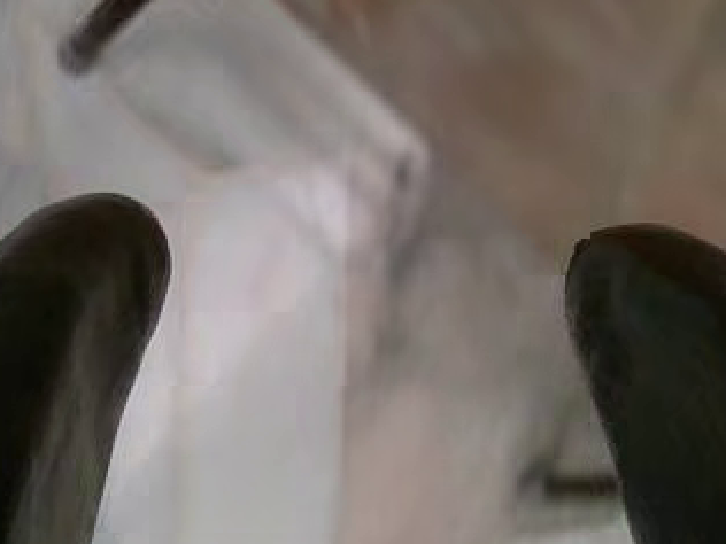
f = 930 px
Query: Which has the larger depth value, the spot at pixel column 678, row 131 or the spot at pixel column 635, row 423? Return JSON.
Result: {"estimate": "spot at pixel column 678, row 131"}
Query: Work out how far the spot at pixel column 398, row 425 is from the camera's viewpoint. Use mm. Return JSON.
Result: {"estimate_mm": 735}
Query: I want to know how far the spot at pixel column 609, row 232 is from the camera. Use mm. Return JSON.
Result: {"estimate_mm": 101}
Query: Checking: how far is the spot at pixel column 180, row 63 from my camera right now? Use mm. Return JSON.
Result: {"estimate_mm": 656}
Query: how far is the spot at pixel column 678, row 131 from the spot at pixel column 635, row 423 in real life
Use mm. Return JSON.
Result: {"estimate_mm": 231}
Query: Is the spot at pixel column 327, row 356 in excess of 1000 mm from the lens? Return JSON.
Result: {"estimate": false}
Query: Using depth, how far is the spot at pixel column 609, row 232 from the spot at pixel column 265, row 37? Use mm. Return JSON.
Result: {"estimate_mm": 609}
